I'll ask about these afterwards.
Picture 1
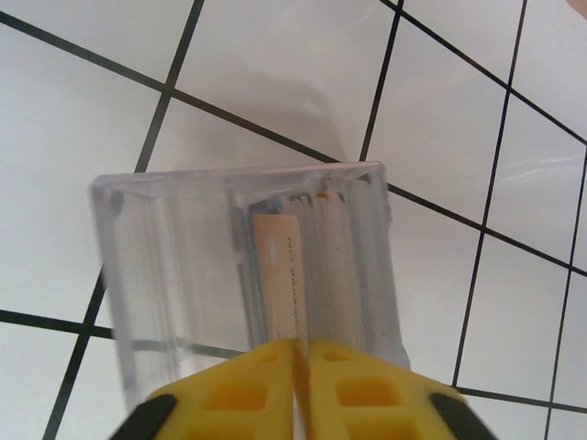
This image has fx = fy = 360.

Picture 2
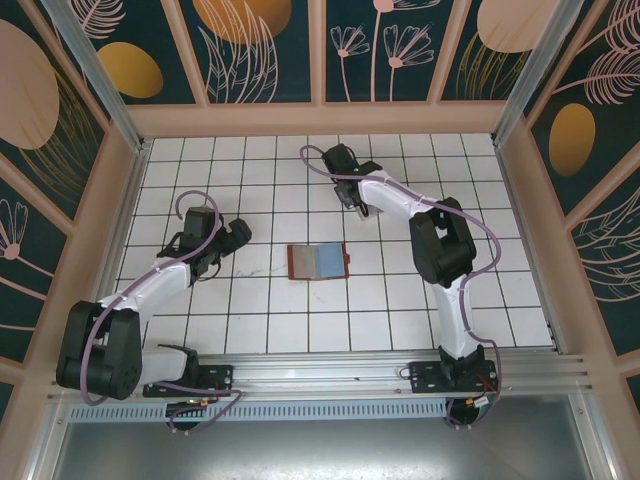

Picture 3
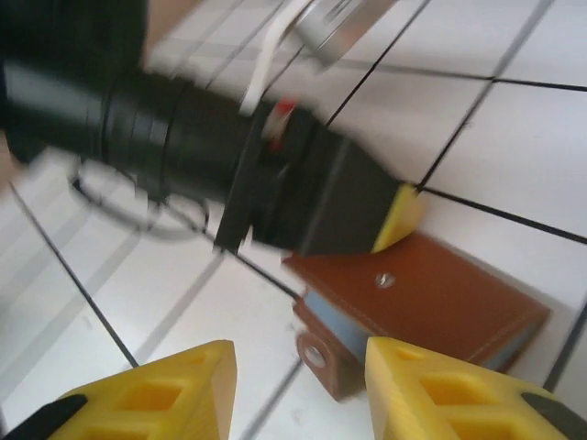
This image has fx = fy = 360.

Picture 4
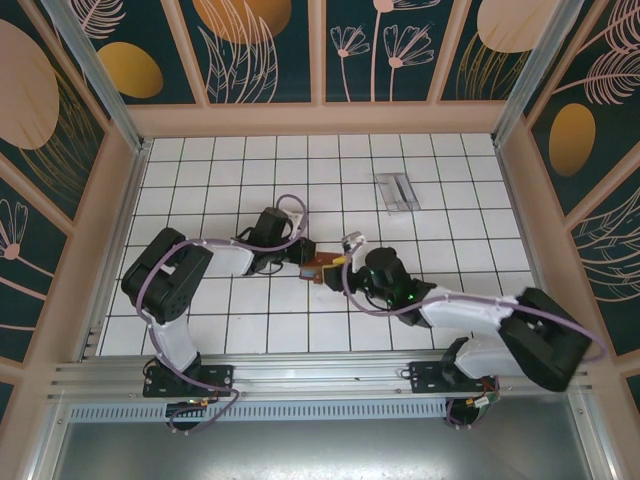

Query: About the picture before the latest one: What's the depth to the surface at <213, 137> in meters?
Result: 0.150 meters
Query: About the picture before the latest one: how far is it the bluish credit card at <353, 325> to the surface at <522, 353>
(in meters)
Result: 0.078 meters
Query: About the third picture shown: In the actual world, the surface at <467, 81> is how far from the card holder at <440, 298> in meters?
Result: 0.187 meters
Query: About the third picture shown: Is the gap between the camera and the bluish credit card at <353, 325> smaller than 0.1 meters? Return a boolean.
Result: false
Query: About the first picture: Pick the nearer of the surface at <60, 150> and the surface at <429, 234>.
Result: the surface at <60, 150>
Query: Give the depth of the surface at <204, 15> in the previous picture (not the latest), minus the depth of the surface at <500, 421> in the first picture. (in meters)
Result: 0.310 meters
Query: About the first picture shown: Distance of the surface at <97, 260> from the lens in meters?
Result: 0.137 meters
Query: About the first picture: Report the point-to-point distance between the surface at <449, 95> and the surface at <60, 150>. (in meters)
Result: 0.207 meters
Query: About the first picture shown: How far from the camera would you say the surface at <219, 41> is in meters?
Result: 0.159 meters
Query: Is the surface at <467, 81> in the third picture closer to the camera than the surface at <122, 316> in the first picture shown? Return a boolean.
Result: false
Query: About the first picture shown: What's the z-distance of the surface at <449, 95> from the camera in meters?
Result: 0.219 meters
